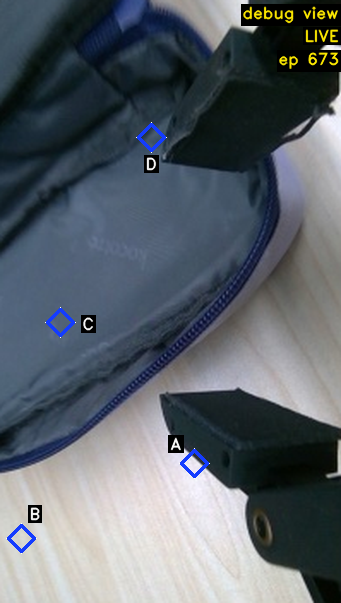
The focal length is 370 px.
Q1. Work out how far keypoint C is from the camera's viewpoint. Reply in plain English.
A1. It's 18.8 cm away.

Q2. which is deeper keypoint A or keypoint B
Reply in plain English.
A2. Keypoint B is further away.

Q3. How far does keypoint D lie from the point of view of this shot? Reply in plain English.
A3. Around 17.4 cm.

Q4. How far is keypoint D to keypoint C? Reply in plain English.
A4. Straight line: 9.9 cm.

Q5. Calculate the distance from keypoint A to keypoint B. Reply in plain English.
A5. Around 12.0 cm.

